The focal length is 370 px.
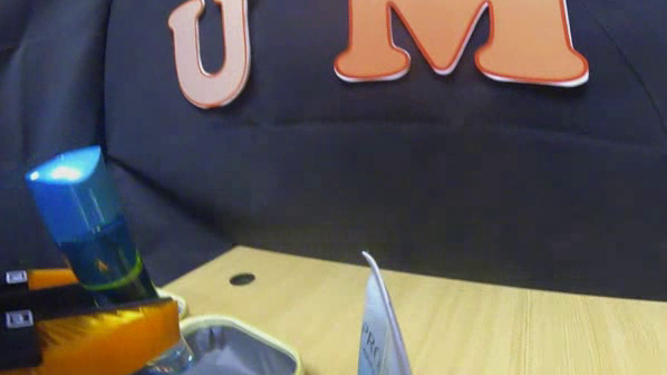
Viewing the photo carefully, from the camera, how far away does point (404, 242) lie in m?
0.631

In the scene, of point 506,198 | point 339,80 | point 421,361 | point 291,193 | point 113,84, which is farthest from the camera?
point 113,84

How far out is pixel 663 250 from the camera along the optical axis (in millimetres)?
383

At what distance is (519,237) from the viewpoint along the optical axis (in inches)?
20.40

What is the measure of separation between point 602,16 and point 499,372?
1.887 feet

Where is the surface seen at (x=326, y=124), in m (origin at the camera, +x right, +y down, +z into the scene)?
(-0.014, -0.124, 0.611)

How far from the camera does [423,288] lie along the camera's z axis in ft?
1.999

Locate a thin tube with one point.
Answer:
[384,367]

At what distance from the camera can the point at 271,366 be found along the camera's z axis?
39.4 cm

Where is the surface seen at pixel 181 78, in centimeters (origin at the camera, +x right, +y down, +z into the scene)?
(-35.6, -29.7, 74.6)

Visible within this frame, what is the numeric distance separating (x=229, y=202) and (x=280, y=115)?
0.286 m

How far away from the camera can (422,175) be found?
0.564 metres

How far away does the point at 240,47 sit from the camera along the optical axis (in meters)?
0.635

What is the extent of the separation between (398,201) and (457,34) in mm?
328

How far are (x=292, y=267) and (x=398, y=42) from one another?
0.549m

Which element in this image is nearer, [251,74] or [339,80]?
[339,80]

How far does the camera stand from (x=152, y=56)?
78.5 cm

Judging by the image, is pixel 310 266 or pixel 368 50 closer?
pixel 368 50
